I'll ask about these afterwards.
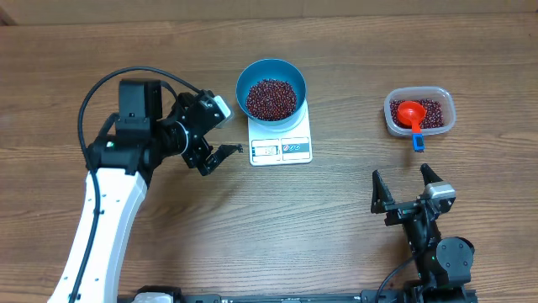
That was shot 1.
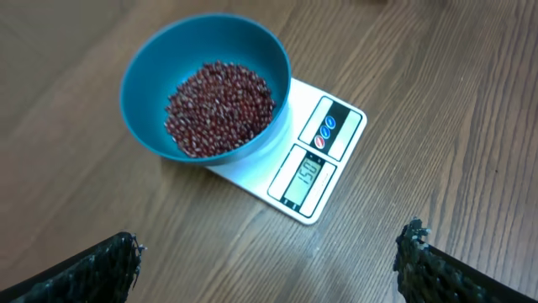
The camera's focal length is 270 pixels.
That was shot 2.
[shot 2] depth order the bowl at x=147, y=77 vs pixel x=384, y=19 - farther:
Pixel x=384, y=19
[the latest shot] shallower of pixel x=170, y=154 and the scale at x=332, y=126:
Pixel x=170, y=154
